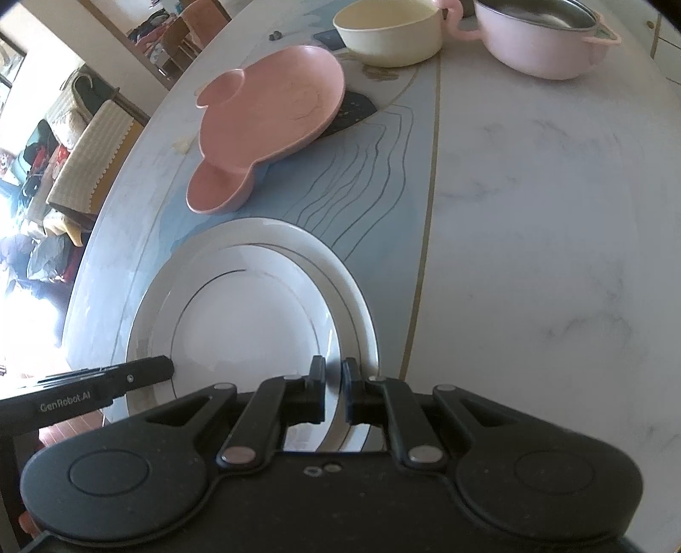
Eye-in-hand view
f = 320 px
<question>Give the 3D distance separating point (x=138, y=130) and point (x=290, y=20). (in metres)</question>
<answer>~1.750 metres</answer>
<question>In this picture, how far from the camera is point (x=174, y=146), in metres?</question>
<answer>About 0.364 metres from the camera.</answer>
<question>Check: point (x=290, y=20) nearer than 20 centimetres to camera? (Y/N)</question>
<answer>N</answer>
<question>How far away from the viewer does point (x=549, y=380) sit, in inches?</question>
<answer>About 5.8 inches from the camera.</answer>
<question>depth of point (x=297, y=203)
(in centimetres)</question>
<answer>24.8 centimetres.</answer>
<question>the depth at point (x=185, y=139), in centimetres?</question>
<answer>Maybe 35.8 centimetres.</answer>
